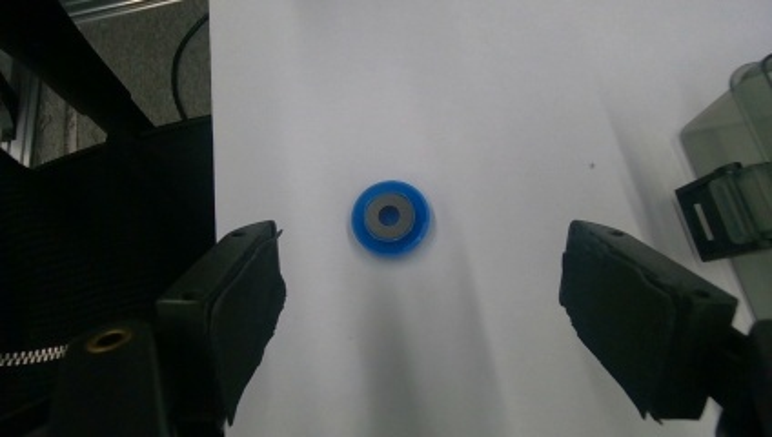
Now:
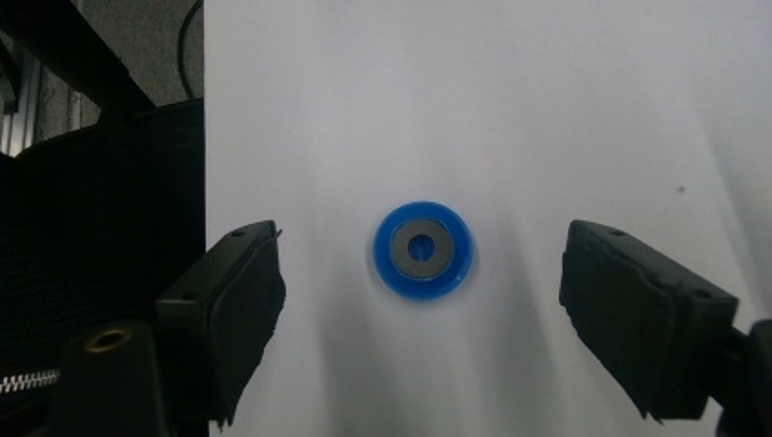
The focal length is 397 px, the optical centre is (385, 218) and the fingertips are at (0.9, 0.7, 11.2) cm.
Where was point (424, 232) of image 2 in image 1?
[391, 203]
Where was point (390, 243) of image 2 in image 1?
[365, 212]
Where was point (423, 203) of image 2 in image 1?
[390, 181]
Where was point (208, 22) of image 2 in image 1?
[212, 38]
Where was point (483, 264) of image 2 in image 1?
[439, 228]
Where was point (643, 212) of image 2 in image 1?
[563, 184]
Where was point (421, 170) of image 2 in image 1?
[389, 156]
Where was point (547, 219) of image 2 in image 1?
[487, 192]
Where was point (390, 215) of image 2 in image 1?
[365, 191]
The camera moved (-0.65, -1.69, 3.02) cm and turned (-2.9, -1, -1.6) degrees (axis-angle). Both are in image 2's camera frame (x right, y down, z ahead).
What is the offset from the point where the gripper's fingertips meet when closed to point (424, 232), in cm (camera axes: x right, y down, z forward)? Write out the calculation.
In image 1: (391, 203)
Lens distortion: small
Without the rotation = (391, 203) rotated by (2.9, 1, 1.6) degrees = (399, 183)
Disparity in y = 183 - 232 = -49 px
Pixels from centre = 183 - 218 = -35 px
Depth = (focal length * move down - pixels from centre * move ahead) / disparity = (397 * (-1.69) - (-35) * 3.02) / (-49) = (-670.93 - (-105.7)) / (-49) = -565.23 / (-49) = 11.5 cm
Right of the camera = (x - centre x) * depth / focal length = (424 - 385) * 11.5 / 397 = 1.1 cm
Down from the camera = (y - centre y) * depth / focal length = (232 - 218) * 11.5 / 397 = 0.4 cm
Offset = (right, down, depth) - fingertips = (1.1, 0.4, 11.5) - (0.9, 0.7, 11.2) = (0.2, -0.3, 0.3) cm
Between the fingers? yes
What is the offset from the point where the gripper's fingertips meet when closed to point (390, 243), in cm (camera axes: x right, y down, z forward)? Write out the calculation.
In image 1: (365, 212)
Lens distortion: small
Without the rotation = (365, 212) rotated by (2.9, 1, 1.6) degrees = (372, 191)
Disparity in y = 191 - 243 = -52 px
Pixels from centre = 191 - 218 = -27 px
Depth = (focal length * move down - pixels from centre * move ahead) / disparity = (397 * (-1.69) - (-27) * 3.02) / (-52) = (-670.93 - (-81.54)) / (-52) = -589.39 / (-52) = 11.3 cm
Right of the camera = (x - centre x) * depth / focal length = (390 - 385) * 11.3 / 397 = 0.1 cm
Down from the camera = (y - centre y) * depth / focal length = (243 - 218) * 11.3 / 397 = 0.7 cm
Offset = (right, down, depth) - fingertips = (0.1, 0.7, 11.3) - (0.9, 0.7, 11.2) = (-0.8, 0.0, 0.1) cm
Between the fingers? yes
